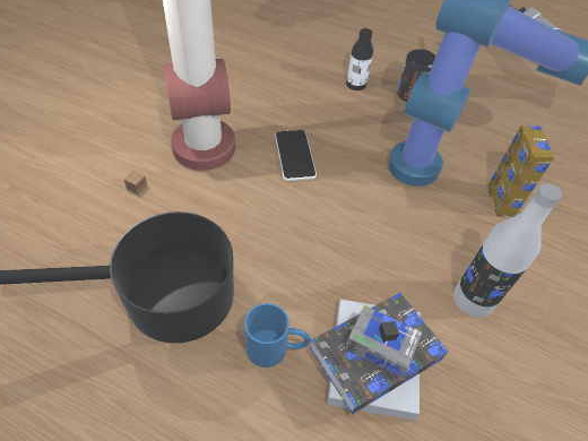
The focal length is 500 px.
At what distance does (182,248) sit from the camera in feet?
3.126

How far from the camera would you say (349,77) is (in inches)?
50.34

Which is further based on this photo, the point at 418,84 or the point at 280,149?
the point at 280,149

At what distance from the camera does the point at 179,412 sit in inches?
30.48

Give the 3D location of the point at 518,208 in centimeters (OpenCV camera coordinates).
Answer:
(46.0, -2.4, 104.3)

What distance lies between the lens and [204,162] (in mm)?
1071

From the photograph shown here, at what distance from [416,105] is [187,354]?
0.623m

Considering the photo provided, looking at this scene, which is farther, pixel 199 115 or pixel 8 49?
pixel 8 49

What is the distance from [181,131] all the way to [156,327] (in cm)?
49.0

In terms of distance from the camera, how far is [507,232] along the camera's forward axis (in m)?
0.764

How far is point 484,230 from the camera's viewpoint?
1.039m

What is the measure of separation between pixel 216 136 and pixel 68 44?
23.57 inches

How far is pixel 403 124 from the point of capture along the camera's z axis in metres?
1.225

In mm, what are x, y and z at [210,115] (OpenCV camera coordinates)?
(-170, -213, 1021)

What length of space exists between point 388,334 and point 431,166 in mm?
482

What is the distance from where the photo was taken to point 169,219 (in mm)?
884
